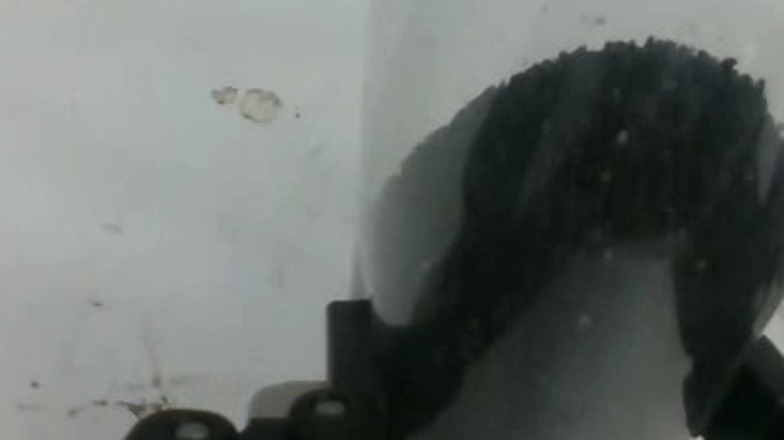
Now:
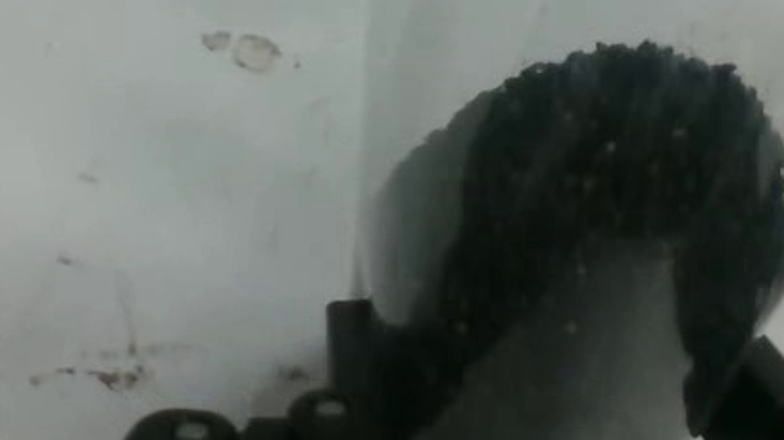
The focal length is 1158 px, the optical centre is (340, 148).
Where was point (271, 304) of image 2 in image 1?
[279, 336]
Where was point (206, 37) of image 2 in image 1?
[216, 92]
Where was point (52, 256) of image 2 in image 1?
[84, 300]
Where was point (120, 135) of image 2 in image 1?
[140, 186]
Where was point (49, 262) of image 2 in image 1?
[80, 305]
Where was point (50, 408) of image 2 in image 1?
[86, 436]
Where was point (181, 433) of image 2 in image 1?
on the gripper
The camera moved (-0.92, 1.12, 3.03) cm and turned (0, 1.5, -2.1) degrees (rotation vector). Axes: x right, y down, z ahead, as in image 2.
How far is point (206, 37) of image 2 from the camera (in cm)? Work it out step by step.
In image 1: (216, 92)
Lens distortion: small
Without the rotation = (216, 92) rotated by (0, -1.5, 2.1) degrees = (187, 87)
Parallax in y = 87 - 37 = 50 px
Pixels from centre = 87 - 148 = -61 px
Depth = (focal length · move down - pixels from centre · move ahead) / parallax = (1158 · 1.12 - (-61) · 3.03) / 50 = (1296.96 - (-184.83)) / 50 = 1481.79 / 50 = 29.6 cm
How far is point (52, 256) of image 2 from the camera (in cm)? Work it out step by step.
In image 1: (84, 300)
Lens distortion: small
Without the rotation = (84, 300) rotated by (0, -1.5, 2.1) degrees = (47, 291)
Parallax in y = 291 - 256 = 35 px
Pixels from centre = 291 - 148 = 143 px
Depth = (focal length · move down - pixels from centre · move ahead) / parallax = (1158 · 1.12 - 143 · 3.03) / 35 = (1296.96 - 433.29) / 35 = 863.67 / 35 = 24.7 cm
